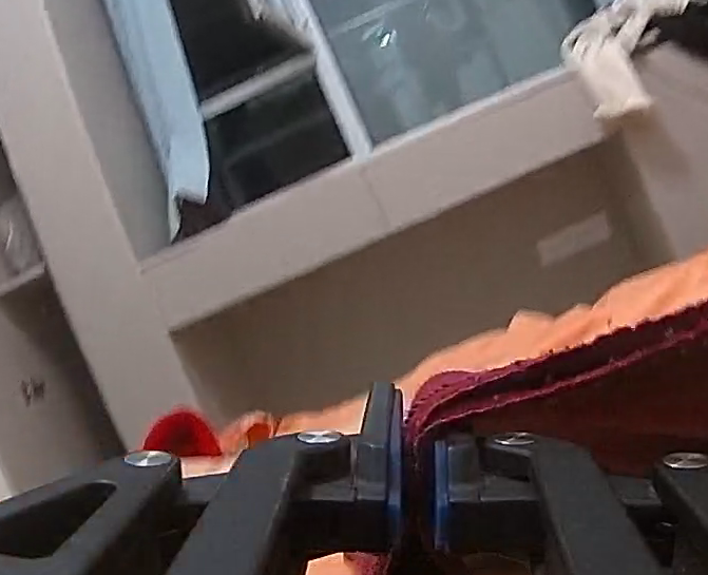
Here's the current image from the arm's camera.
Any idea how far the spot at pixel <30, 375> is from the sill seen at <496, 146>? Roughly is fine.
About 1.6 meters apart.
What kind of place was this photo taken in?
Indoors, in a room with a window
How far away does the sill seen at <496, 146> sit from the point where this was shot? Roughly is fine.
2.0 meters, roughly.
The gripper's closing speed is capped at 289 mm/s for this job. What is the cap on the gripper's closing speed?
289 mm/s
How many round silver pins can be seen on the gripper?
There are four round silver pins on the gripper.
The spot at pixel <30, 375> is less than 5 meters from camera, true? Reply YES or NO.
YES
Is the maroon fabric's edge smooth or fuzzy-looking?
The edge of the maroon fabric looks fuzzy and a little uneven.
